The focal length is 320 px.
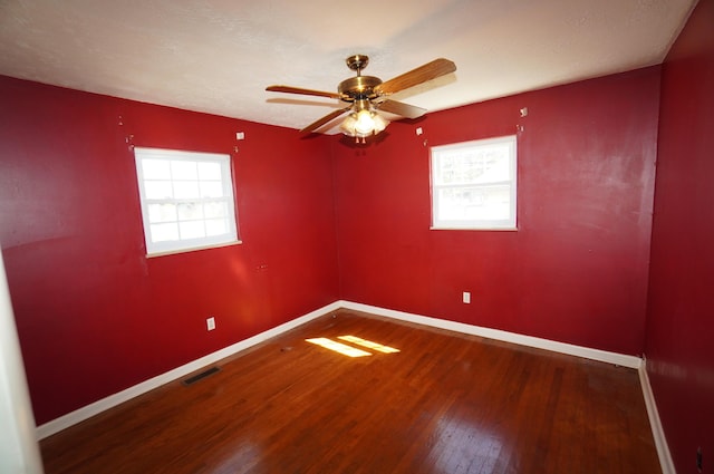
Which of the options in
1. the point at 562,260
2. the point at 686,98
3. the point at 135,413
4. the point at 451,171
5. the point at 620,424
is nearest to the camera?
the point at 686,98

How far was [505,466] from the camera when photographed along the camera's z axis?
181cm

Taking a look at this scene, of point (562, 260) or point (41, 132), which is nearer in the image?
point (41, 132)

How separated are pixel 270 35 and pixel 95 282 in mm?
2264

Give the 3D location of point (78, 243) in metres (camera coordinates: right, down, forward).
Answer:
(-2.10, 0.05, 2.38)

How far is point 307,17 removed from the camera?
1.61 meters

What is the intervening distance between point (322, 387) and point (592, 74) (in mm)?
3410

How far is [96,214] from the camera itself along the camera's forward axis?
2463 mm

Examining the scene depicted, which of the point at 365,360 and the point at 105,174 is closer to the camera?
the point at 105,174

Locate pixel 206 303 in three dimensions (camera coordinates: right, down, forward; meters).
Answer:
(-1.50, 0.67, 3.15)

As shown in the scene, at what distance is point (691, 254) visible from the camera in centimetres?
157

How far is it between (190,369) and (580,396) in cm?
335

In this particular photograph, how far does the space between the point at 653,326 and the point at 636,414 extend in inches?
25.2

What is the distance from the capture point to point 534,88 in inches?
113

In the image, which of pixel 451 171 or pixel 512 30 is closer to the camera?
pixel 512 30

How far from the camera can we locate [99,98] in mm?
2455

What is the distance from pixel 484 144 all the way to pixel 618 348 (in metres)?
2.22

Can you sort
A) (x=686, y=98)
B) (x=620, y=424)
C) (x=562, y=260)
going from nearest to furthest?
1. (x=686, y=98)
2. (x=620, y=424)
3. (x=562, y=260)

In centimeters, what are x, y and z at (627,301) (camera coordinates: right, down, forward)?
(228, 54, 266)

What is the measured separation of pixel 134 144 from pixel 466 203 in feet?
10.6

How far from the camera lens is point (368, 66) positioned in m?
2.25

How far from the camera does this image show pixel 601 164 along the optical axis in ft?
8.76

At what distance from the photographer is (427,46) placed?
6.50 ft
